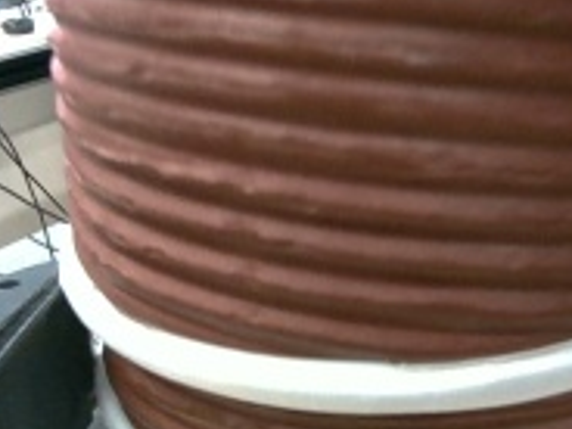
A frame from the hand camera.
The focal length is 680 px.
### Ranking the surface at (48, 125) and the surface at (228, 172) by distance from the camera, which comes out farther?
surface at (48, 125)

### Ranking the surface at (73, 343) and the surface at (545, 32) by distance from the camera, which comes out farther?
surface at (73, 343)

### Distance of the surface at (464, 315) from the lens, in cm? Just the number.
4.9

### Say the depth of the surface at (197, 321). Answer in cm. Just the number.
5.5

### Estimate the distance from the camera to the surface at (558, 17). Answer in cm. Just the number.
4.4

